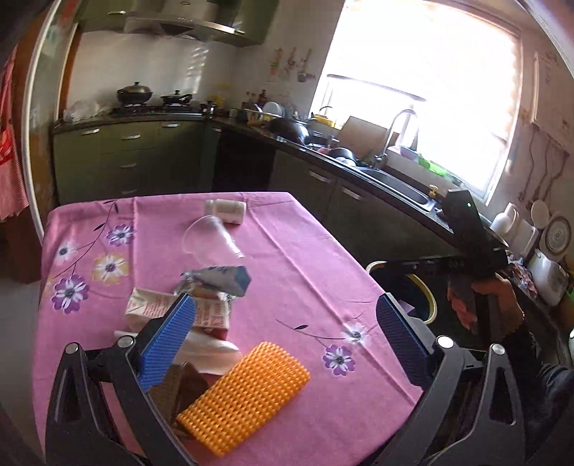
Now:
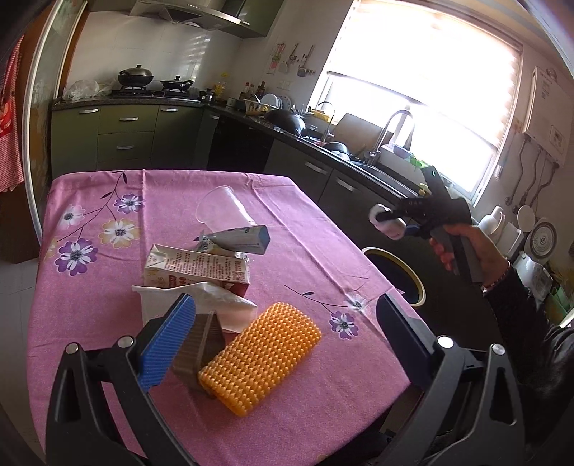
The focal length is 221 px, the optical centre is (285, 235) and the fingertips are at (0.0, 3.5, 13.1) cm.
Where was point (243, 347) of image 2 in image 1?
[222, 393]
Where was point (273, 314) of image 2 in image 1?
[257, 357]
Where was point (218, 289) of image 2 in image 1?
[197, 334]
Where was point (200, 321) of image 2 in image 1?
[173, 372]
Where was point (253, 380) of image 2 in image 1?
[230, 426]
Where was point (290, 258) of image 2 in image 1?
[284, 288]
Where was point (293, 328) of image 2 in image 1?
[277, 372]
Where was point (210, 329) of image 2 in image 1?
[183, 379]
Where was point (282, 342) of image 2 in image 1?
[264, 387]
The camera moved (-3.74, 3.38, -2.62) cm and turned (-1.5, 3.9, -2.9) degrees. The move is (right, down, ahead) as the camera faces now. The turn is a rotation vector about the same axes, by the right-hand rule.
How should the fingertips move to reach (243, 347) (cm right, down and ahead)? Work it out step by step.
Same point in image 1: (222, 393)
Lens distortion: too large to triangulate
Depth by eye ≈ 18.5 cm
Right of the camera ≈ -3.9 cm
Down from the camera ≈ 10.6 cm
From the fingertips = (right, down, depth) − fingertips = (-3.9, 10.6, 18.5) − (0.0, 3.5, 13.1) = (-3.9, 7.1, 5.4) cm
Between the fingers? no
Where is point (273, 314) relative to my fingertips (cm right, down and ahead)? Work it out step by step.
Same point in image 1: (257, 357)
Lens distortion: too large to triangulate
Depth by eye ≈ 23.2 cm
Right of the camera ≈ -1.2 cm
Down from the camera ≈ 8.7 cm
From the fingertips = (right, down, depth) − fingertips = (-1.2, 8.7, 23.2) − (0.0, 3.5, 13.1) = (-1.2, 5.2, 10.1) cm
Between the fingers? no
